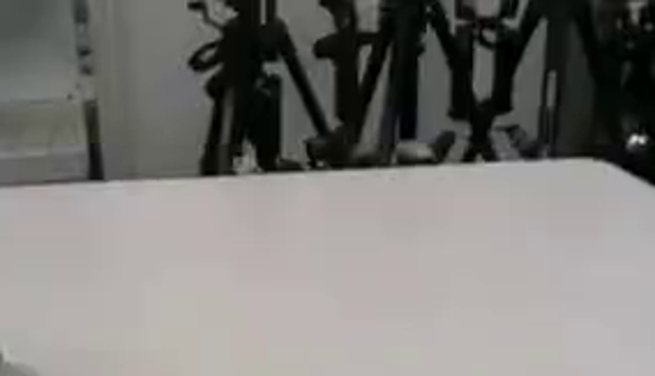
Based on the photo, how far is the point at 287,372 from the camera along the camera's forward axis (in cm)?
36.6

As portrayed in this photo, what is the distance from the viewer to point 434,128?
4.752ft

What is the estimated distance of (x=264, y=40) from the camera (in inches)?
43.81

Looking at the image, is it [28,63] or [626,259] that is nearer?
[626,259]

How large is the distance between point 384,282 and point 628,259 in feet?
0.536

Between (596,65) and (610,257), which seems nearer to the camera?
(610,257)

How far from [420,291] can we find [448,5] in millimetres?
1024

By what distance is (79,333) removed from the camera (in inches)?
15.97

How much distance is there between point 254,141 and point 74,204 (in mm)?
517

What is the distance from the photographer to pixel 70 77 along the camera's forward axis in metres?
1.359

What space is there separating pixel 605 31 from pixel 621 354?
3.323ft

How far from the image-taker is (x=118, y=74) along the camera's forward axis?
1.510 meters

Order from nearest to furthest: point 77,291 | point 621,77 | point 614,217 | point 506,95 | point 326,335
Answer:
1. point 326,335
2. point 77,291
3. point 614,217
4. point 621,77
5. point 506,95

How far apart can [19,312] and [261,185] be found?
0.273 metres

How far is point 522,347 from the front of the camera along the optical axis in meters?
0.390

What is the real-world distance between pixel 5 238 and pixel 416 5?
85.5 centimetres

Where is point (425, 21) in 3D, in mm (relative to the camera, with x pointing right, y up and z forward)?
(156, 266, 1279)

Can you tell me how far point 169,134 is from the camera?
1.586 metres

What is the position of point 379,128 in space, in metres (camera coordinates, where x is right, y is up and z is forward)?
(0.083, 0.096, 1.281)

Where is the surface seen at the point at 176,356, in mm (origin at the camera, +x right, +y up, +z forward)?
(-77, -86, 381)

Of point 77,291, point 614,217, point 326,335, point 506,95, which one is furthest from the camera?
point 506,95

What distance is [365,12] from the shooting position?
1311 mm

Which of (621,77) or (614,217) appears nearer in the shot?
(614,217)
